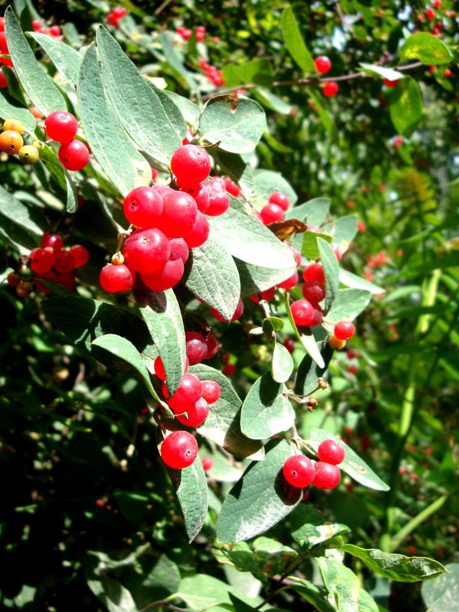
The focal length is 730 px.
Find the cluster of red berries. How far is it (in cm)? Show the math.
Location: (167, 224)
Opposite edges: (112, 292), (209, 159)
Apparent size = sqrt((209 - 112)^2 + (292 - 159)^2) = 165 px
Actual size ≈ 2.8 cm
Depth = focal length * actual size / apparent size = 730 * 2.8 / 165 = 12.4 cm
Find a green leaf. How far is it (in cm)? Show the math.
Location: (107, 131)
Opposite edges: (85, 51), (132, 188)
Apparent size = sqrt((132 - 85)^2 + (188 - 51)^2) = 145 px
Actual size ≈ 2.6 cm
Depth = focal length * actual size / apparent size = 730 * 2.6 / 145 = 13.1 cm
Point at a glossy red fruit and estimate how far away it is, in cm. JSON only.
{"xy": [147, 251], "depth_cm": 11.9}
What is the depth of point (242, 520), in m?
0.14
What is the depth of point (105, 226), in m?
0.17
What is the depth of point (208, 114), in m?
0.16
